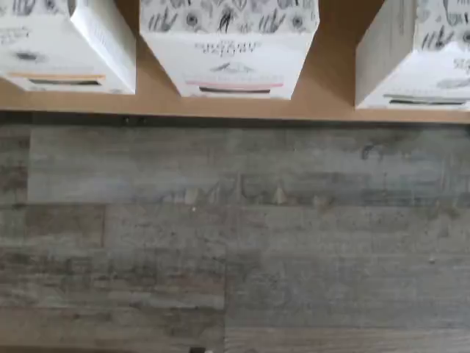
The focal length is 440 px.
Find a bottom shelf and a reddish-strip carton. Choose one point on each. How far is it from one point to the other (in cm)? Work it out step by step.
Bottom shelf: pixel (235, 107), depth ≈ 48.3 cm
Reddish-strip carton: pixel (231, 59), depth ≈ 34.8 cm
Difference in the image plane ≈ 1.3 cm
Depth difference = 48.3 - 34.8 = 13.5 cm
Distance = sqrt(difference in the image plane^2 + depth difference^2) = sqrt(1.3^2 + 13.5^2) = 13.6 cm
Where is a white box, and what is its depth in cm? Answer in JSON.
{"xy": [418, 73], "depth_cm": 34.6}
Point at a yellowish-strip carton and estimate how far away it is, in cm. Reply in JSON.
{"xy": [66, 51], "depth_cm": 36.3}
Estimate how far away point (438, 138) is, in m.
0.55
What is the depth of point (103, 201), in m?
0.55
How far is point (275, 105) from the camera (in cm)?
48.2
